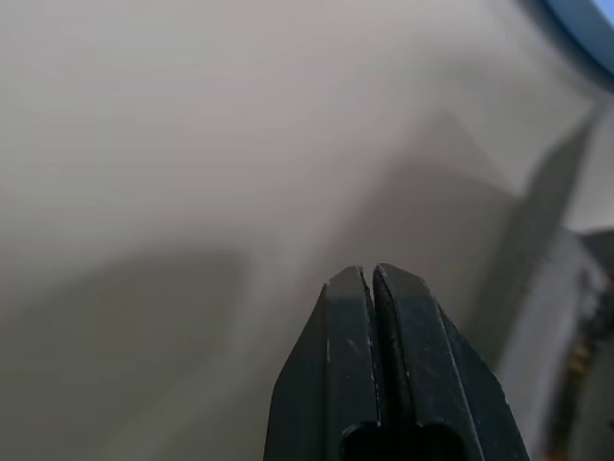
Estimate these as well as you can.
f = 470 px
Between the spot at pixel (x=242, y=306) and the spot at pixel (x=389, y=359), what's closest to the camera? Tell me briefly. Answer: The spot at pixel (x=389, y=359) sits closer.
What's the range from the camera to the spot at pixel (x=184, y=377)? Tell me briefly. Answer: Around 10 cm.
how far away is the spot at pixel (x=422, y=104) from the camera in this shot
Tell me briefly. Answer: I'd say 17 cm.
Estimate the real-world distance between the spot at pixel (x=603, y=354) and the spot at pixel (x=422, y=104). Tell me briefly. Answer: Approximately 11 cm.
The spot at pixel (x=357, y=200) is how far from the spot at pixel (x=184, y=377)? Tell me briefly. Answer: About 7 cm, straight-line.
I want to know how far the spot at pixel (x=357, y=200) is from the camera. Tell me briefly. Answer: Estimated at 14 cm.
The spot at pixel (x=584, y=296) from the spot at pixel (x=389, y=359), distance? Tell me briefly. Answer: ~12 cm
